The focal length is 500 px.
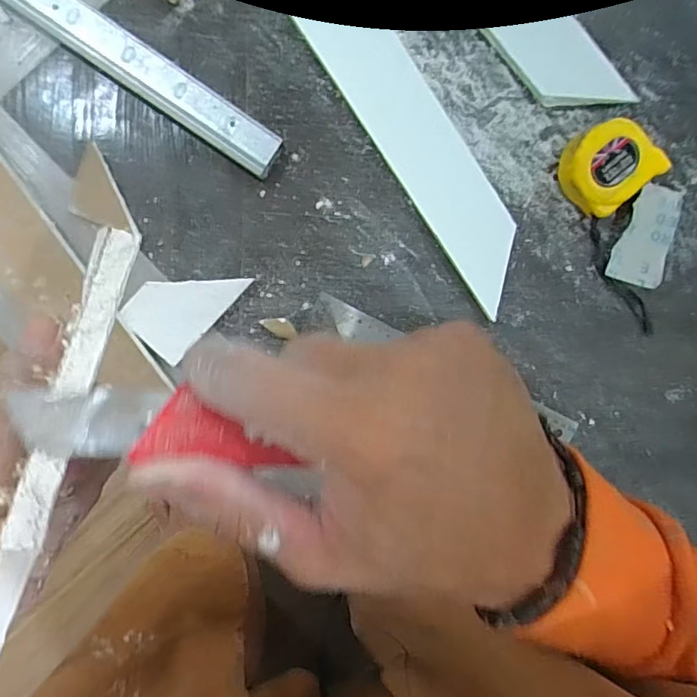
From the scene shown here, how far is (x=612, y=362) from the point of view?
53.0 centimetres

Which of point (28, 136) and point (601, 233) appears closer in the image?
point (28, 136)

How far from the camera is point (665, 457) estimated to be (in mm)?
552

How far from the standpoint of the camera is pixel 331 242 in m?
0.49

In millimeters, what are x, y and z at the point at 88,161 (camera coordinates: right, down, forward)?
(-238, -171, 460)

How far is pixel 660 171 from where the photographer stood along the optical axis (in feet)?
1.59

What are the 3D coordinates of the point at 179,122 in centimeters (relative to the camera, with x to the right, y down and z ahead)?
(-15.4, -20.5, 45.8)

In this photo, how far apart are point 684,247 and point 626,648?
1.641ft

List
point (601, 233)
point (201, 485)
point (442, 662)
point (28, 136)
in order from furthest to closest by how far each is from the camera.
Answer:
1. point (601, 233)
2. point (28, 136)
3. point (442, 662)
4. point (201, 485)

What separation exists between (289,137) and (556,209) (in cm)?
27.9

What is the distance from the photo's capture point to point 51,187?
453 millimetres

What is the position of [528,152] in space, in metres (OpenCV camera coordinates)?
(0.182, -0.198, 0.510)

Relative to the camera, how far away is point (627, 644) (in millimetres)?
174

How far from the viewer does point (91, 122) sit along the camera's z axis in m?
0.46

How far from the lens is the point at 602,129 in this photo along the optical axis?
468 millimetres

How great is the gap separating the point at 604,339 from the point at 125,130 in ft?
1.70

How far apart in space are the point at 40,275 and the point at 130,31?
232 millimetres

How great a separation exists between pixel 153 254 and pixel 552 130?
41.5cm

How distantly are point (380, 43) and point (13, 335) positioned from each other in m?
0.44

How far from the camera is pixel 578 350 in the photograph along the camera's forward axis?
20.91 inches

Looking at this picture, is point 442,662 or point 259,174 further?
point 259,174

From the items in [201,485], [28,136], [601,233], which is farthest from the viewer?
[601,233]
